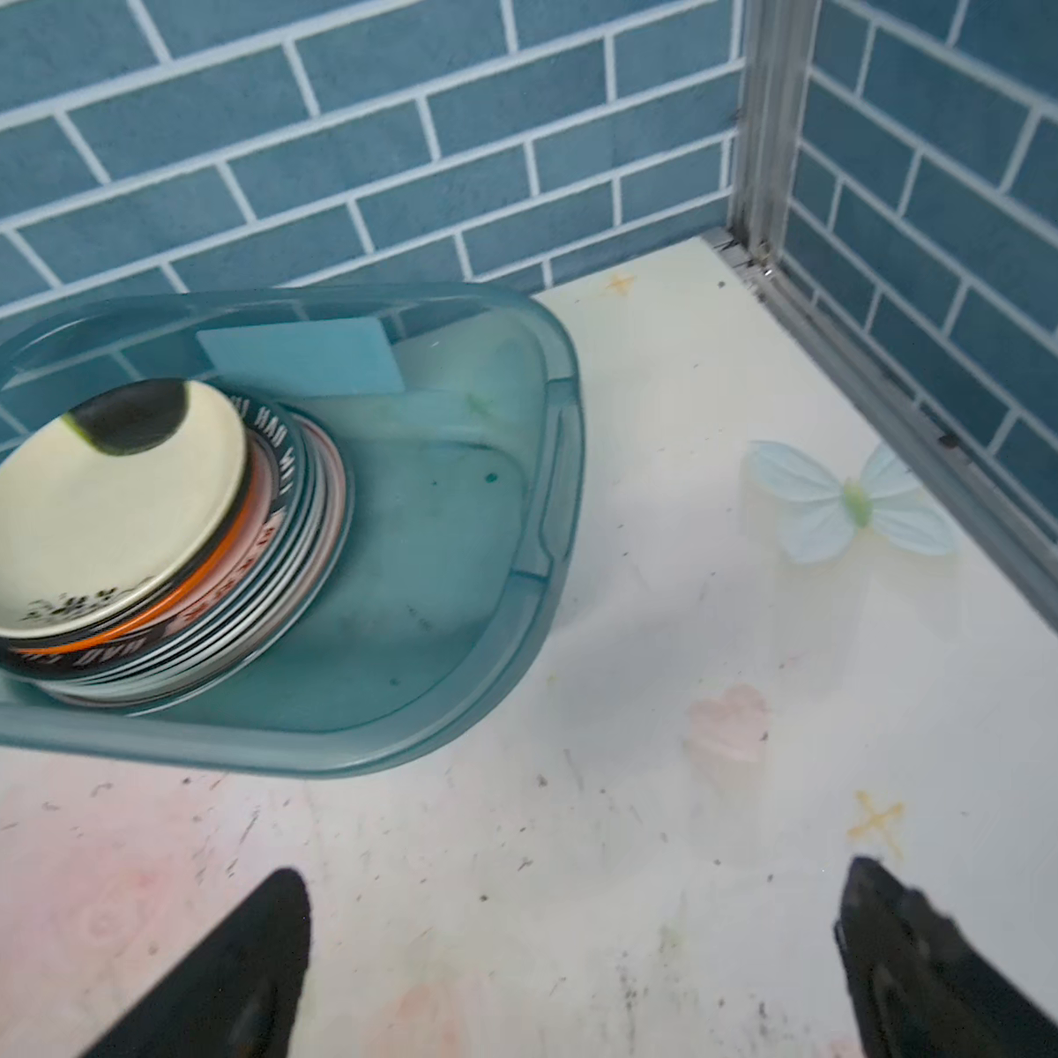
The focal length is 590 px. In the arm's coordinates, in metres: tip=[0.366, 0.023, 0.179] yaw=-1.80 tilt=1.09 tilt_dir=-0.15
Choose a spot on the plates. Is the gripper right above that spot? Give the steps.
Plates: pixel (250, 602)
Going straight down, the gripper lands at: (623, 958)
Error right in the image ≈ -0.173 m
Error up in the image ≈ 0.140 m
Image right, in the arm's axes = (cos(yaw), sin(yaw)) = (cos(-1.80), sin(-1.80)) = (-0.227, -0.974)
Image up, in the arm's axes = (-sin(yaw), cos(yaw)) = (0.974, -0.227)
Move = error right · image right + error up · image up = -0.173 · (-0.227, -0.974) + 0.140 · (0.974, -0.227) = (0.176, 0.137) m
Goal = tip + move = (0.366, 0.023) + (0.176, 0.137) = (0.542, 0.160) m
Distance to move = √(0.176² + 0.137²) = 0.223 m
Lined up (within 0.02 m)? 0.223 ≥ 0.02, so no
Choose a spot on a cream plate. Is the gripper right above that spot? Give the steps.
Cream plate: pixel (98, 514)
Going straight down, the gripper lands at: (623, 958)
Error right in the image ≈ -0.276 m
Error up in the image ≈ 0.196 m
Image right, in the arm's axes = (cos(yaw), sin(yaw)) = (cos(-1.80), sin(-1.80)) = (-0.227, -0.974)
Image up, in the arm's axes = (-sin(yaw), cos(yaw)) = (0.974, -0.227)
Move = error right · image right + error up · image up = -0.276 · (-0.227, -0.974) + 0.196 · (0.974, -0.227) = (0.254, 0.224) m
Goal = tip + move = (0.366, 0.023) + (0.254, 0.224) = (0.620, 0.247) m
Distance to move = √(0.254² + 0.224²) = 0.339 m
Lined up (within 0.02 m)? 0.339 ≥ 0.02, so no
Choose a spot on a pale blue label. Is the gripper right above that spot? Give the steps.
Pale blue label: pixel (297, 357)
Going straight down, the gripper lands at: (623, 958)
Error right in the image ≈ -0.180 m
Error up in the image ≈ 0.297 m
Image right, in the arm's axes = (cos(yaw), sin(yaw)) = (cos(-1.80), sin(-1.80)) = (-0.227, -0.974)
Image up, in the arm's axes = (-sin(yaw), cos(yaw)) = (0.974, -0.227)
Move = error right · image right + error up · image up = -0.180 · (-0.227, -0.974) + 0.297 · (0.974, -0.227) = (0.330, 0.108) m
Goal = tip + move = (0.366, 0.023) + (0.330, 0.108) = (0.696, 0.131) m
Distance to move = √(0.330² + 0.108²) = 0.347 m
Lined up (within 0.02 m)? 0.347 ≥ 0.02, so no
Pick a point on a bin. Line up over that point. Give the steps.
Bin: pixel (436, 569)
Going straight down, the gripper lands at: (623, 958)
Error right in the image ≈ -0.093 m
Error up in the image ≈ 0.175 m
Image right, in the arm's axes = (cos(yaw), sin(yaw)) = (cos(-1.80), sin(-1.80)) = (-0.227, -0.974)
Image up, in the arm's axes = (-sin(yaw), cos(yaw)) = (0.974, -0.227)
Move = error right · image right + error up · image up = -0.093 · (-0.227, -0.974) + 0.175 · (0.974, -0.227) = (0.192, 0.051) m
Goal = tip + move = (0.366, 0.023) + (0.192, 0.051) = (0.558, 0.074) m
Distance to move = √(0.192² + 0.051²) = 0.199 m
Lined up before the move (within 0.02 m)? 0.199 ≥ 0.02, so no
